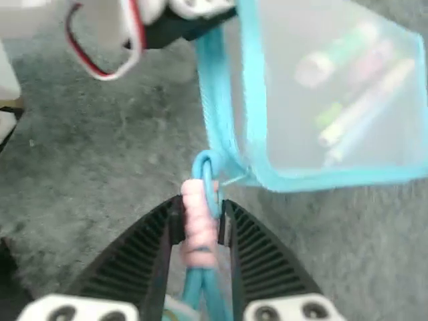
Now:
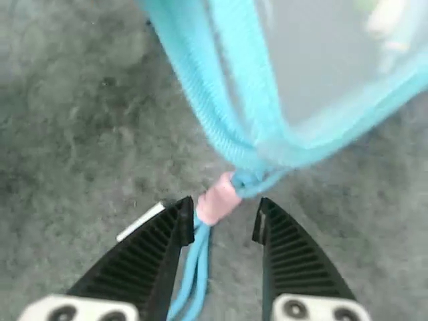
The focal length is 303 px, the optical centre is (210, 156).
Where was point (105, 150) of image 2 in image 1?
[143, 130]
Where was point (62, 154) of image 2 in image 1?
[114, 125]
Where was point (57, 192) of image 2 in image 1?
[102, 150]
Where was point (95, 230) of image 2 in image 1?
[121, 183]
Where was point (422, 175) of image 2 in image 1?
[337, 198]
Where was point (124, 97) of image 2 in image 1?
[165, 100]
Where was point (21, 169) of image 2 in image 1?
[82, 128]
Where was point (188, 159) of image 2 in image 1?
[195, 150]
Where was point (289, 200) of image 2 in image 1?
[252, 193]
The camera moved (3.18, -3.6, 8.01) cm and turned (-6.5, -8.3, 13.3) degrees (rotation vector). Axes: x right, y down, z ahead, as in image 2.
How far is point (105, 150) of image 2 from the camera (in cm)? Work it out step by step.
Same point in image 1: (143, 130)
Lens distortion: small
Without the rotation = (143, 130) rotated by (6.5, 8.3, -13.3) degrees = (179, 107)
Disparity in x = 179 − 105 = 74 px
Pixels from centre = 179 − 210 = -31 px
Depth = (focal length × move right − pixels from centre × move ahead) / disparity = (303 × 3.18 − (-31) × 8.01) / 74 = (963.54 − (-248.31)) / 74 = 1211.85 / 74 = 16.4 cm
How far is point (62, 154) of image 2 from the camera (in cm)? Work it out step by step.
Same point in image 1: (114, 125)
Lens distortion: small
Without the rotation = (114, 125) rotated by (6.5, 8.3, -13.3) degrees = (151, 109)
Disparity in x = 151 − 62 = 89 px
Pixels from centre = 151 − 210 = -59 px
Depth = (focal length × move right − pixels from centre × move ahead) / disparity = (303 × 3.18 − (-59) × 8.01) / 89 = (963.54 − (-472.59)) / 89 = 1436.13 / 89 = 16.1 cm
